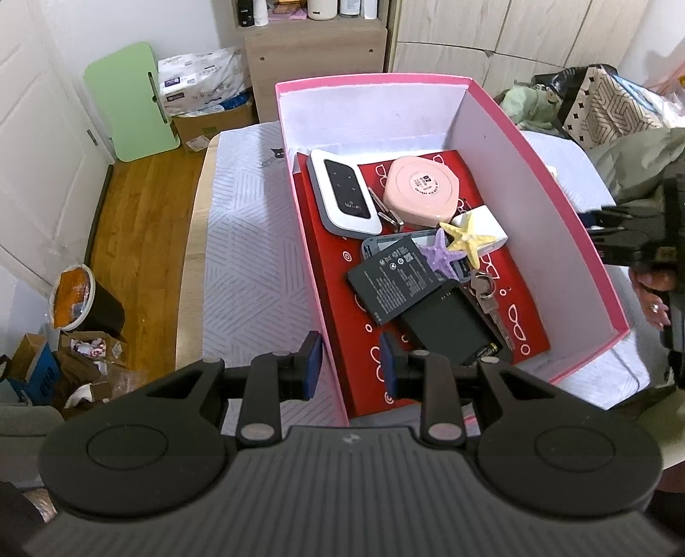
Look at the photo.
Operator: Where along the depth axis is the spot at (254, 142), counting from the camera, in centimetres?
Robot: The spot at (254, 142) sits about 36.5 centimetres away.
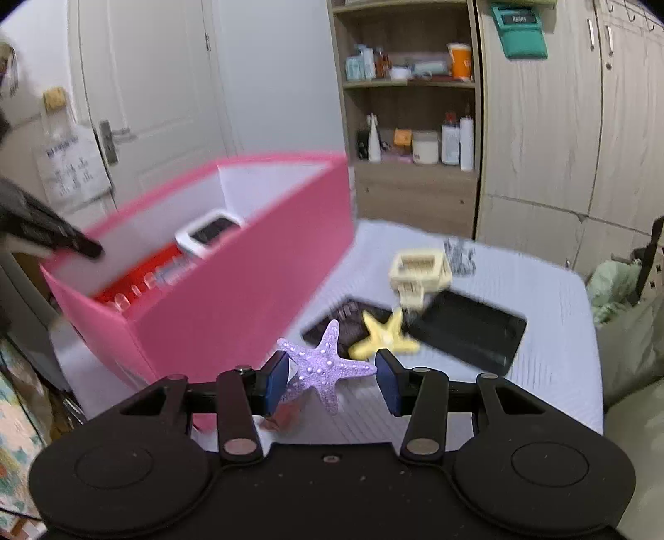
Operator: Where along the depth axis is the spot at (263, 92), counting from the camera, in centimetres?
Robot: The spot at (263, 92) sits about 138.9 centimetres away.
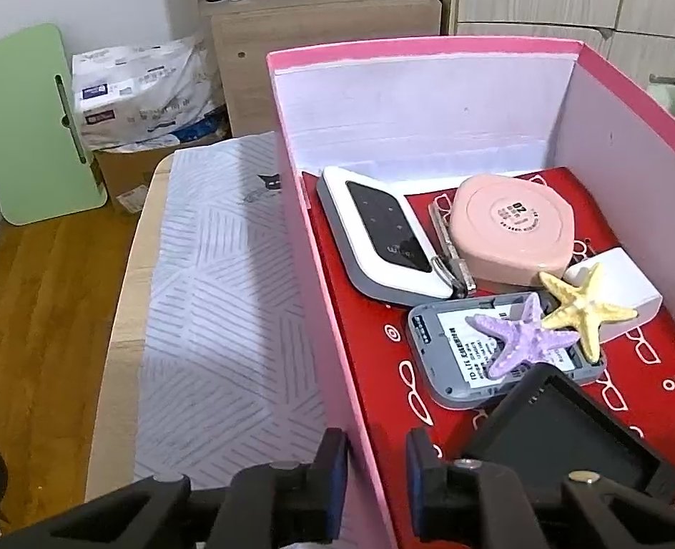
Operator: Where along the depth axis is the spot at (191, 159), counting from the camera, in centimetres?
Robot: The spot at (191, 159) sits about 40.0 centimetres away.
